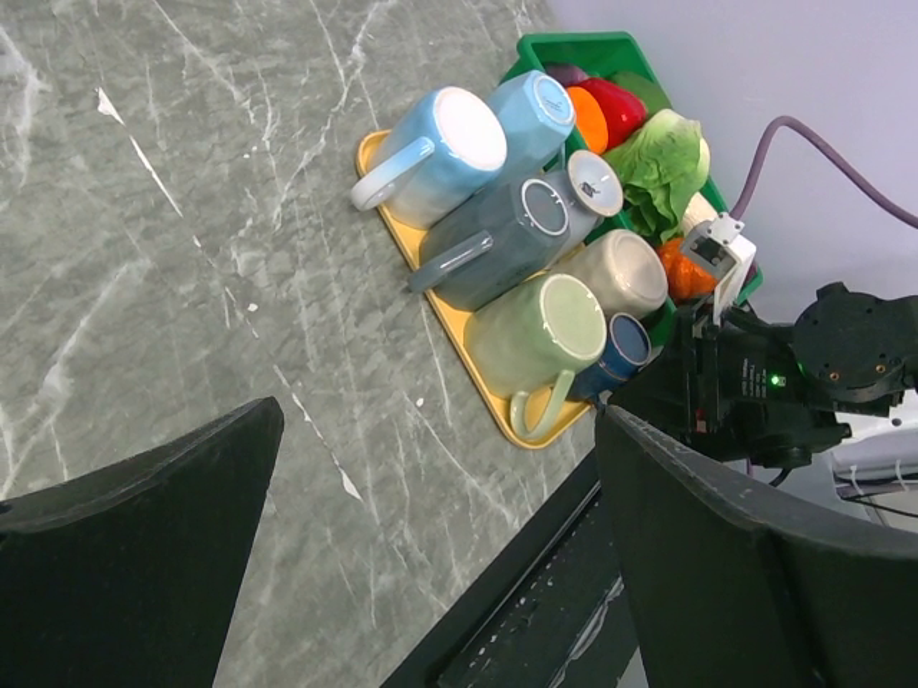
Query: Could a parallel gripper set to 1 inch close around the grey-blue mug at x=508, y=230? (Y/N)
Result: N.
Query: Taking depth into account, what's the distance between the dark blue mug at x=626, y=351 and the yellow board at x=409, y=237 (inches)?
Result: 8.1 inches.
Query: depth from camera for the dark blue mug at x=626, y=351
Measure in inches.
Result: 18.5 inches.
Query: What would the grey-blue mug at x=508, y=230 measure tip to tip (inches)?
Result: 5.3 inches.
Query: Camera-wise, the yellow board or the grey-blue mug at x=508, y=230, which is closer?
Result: The grey-blue mug.
